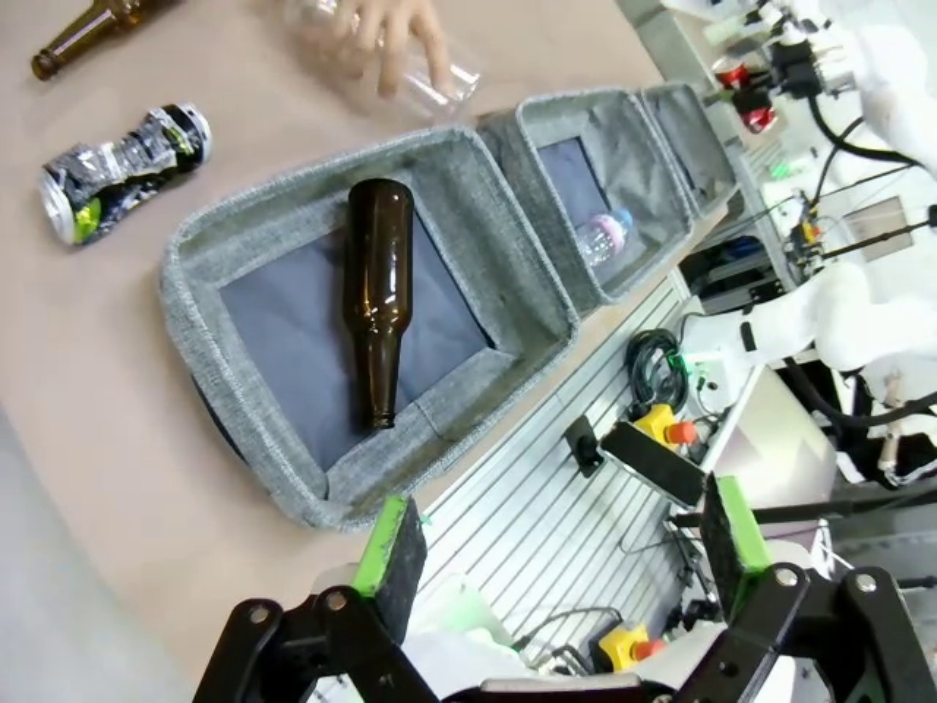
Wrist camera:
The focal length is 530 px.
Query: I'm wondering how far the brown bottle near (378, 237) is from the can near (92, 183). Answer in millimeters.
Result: Approximately 219 mm.
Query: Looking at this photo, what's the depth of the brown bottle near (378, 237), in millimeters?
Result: Approximately 400 mm.
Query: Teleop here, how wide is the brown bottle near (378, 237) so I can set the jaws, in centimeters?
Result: Approximately 5.3 cm.
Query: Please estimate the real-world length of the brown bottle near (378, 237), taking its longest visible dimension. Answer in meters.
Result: Approximately 0.196 m.
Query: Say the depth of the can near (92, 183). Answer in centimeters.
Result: Approximately 27.4 cm.
